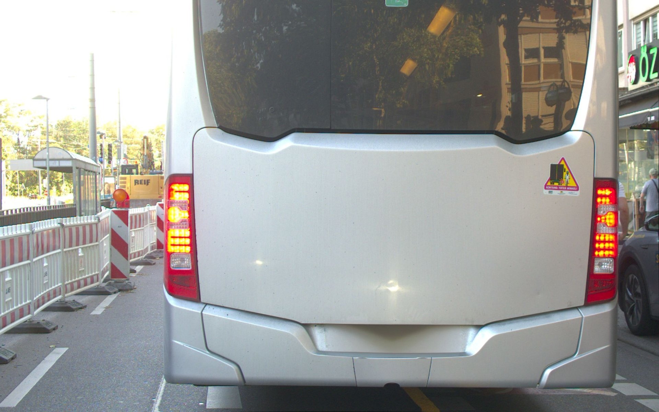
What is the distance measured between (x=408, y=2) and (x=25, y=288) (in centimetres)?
657

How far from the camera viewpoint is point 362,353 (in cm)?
628

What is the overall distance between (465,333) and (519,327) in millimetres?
288

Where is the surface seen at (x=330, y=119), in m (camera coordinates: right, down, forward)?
(0.01, -0.43, 6.26)

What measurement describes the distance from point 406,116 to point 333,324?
117 cm

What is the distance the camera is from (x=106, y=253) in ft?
54.4

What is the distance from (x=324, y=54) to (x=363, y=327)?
4.80 feet

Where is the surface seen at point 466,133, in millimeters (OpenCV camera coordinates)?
(739, -363, 6243)

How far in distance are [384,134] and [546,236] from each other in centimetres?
102

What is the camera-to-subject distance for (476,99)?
6.30m

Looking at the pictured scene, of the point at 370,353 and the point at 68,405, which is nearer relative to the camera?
the point at 370,353

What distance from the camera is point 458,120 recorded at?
625 cm

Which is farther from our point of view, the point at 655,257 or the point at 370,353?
the point at 655,257

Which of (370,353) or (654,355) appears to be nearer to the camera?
(370,353)

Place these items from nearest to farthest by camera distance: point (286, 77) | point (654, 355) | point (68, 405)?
point (286, 77) → point (68, 405) → point (654, 355)

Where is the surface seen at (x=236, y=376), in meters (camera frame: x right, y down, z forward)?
(-0.49, 0.93, 6.28)

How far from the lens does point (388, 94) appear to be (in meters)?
6.24

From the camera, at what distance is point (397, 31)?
20.5 feet

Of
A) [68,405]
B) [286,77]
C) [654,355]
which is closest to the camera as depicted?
[286,77]

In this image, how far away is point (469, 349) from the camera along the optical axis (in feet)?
20.7

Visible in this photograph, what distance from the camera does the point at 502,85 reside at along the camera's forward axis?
624cm

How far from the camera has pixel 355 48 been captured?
627cm

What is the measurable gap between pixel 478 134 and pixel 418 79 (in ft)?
1.41
